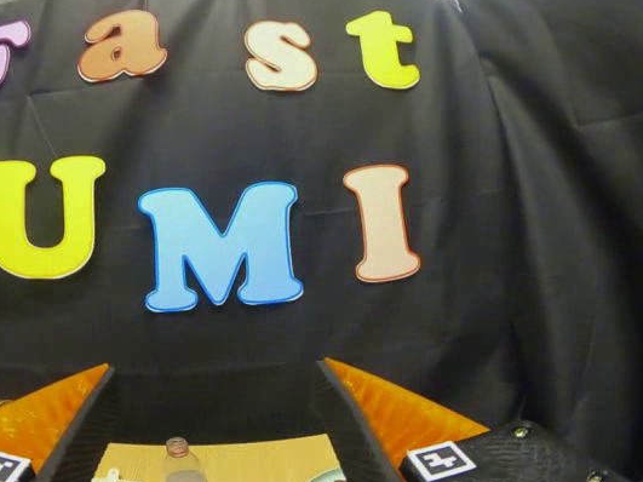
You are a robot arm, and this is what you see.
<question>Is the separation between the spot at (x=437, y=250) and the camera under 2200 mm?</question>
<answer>Yes.</answer>
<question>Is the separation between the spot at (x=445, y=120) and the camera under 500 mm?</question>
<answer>No.</answer>
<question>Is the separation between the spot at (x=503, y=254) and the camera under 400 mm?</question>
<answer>No.</answer>
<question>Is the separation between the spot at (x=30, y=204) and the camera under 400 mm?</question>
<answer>No.</answer>
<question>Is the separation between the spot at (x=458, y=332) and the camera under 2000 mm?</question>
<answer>Yes.</answer>
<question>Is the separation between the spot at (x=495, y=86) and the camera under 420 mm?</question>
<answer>No.</answer>
